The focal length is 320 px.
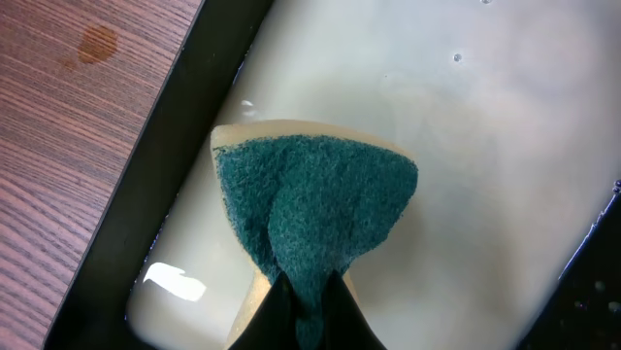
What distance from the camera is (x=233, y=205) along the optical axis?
0.090 meters

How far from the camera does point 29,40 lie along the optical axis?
5.66 inches

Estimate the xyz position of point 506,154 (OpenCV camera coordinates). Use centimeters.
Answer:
(8.6, -0.9, 13.7)

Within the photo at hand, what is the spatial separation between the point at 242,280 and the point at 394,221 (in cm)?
8.3

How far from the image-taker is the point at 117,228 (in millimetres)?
115

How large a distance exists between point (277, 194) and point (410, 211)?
0.076 m

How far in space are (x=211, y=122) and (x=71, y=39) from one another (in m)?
0.076

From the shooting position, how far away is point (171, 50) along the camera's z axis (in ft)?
0.465

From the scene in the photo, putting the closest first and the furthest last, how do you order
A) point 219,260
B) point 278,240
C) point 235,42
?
point 278,240
point 235,42
point 219,260

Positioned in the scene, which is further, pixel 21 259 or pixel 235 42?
pixel 21 259

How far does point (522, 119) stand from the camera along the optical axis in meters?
0.136

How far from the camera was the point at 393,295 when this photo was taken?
0.146m

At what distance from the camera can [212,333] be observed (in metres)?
0.152

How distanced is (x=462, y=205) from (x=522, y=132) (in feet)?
0.133

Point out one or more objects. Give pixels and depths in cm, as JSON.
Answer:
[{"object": "small dark-rimmed tray", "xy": [194, 126], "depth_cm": 12.9}, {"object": "small stain", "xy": [97, 41], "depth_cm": 14.3}, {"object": "green-topped sponge", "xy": [310, 209], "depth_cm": 9.0}]

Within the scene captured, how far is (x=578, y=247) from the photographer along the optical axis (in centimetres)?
13.9

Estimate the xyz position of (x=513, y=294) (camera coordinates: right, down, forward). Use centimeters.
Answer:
(9.3, 5.4, 14.3)

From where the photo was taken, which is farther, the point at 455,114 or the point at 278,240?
the point at 455,114
